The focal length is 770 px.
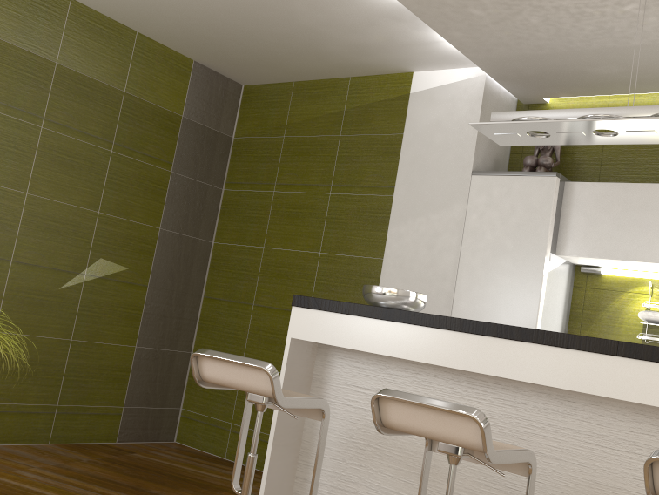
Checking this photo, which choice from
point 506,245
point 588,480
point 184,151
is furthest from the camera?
point 184,151

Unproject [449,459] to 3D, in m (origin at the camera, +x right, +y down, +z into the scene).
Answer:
(0.38, 0.68, 2.48)

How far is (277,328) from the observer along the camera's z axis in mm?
5354

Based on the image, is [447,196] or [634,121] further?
[447,196]

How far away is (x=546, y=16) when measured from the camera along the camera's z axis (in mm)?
3716

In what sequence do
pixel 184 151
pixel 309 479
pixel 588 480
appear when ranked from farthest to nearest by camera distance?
pixel 184 151 → pixel 309 479 → pixel 588 480

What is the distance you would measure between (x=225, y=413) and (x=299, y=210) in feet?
5.00

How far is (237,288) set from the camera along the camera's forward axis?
5.65 m

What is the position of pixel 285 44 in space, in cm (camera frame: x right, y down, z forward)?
(-28, -131, 495)

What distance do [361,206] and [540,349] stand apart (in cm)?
245

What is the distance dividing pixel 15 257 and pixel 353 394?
7.74 ft

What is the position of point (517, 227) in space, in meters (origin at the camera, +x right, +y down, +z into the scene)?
(1.08, -0.11, 4.42)

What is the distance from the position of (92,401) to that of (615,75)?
3.83m

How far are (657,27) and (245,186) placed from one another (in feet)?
10.3

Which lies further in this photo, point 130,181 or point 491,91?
point 130,181

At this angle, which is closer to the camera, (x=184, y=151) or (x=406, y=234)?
(x=406, y=234)

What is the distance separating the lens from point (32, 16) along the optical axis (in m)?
4.60

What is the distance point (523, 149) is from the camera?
4.99m

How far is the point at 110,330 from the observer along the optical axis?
522cm

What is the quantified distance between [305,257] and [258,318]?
1.85ft

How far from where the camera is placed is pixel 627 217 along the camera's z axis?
4.18 meters

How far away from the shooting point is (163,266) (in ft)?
18.1

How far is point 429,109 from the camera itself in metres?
4.93
